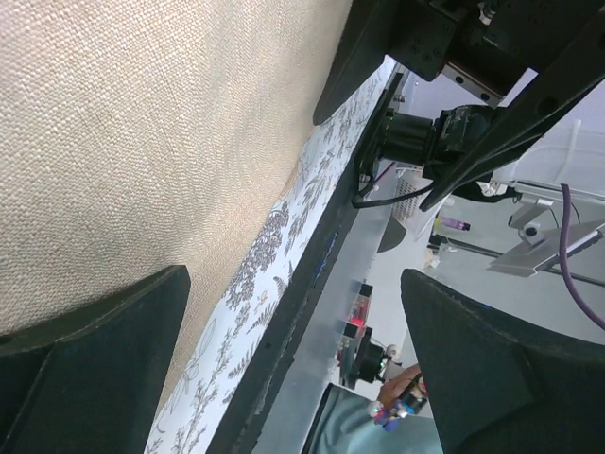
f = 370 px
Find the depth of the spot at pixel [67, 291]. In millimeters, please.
106 millimeters

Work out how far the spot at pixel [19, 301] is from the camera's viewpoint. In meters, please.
0.093 meters

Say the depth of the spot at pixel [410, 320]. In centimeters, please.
13.6 centimeters

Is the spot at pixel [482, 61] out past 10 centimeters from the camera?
yes

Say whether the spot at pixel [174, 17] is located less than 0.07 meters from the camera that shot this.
no

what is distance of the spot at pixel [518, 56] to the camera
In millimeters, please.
195 millimeters

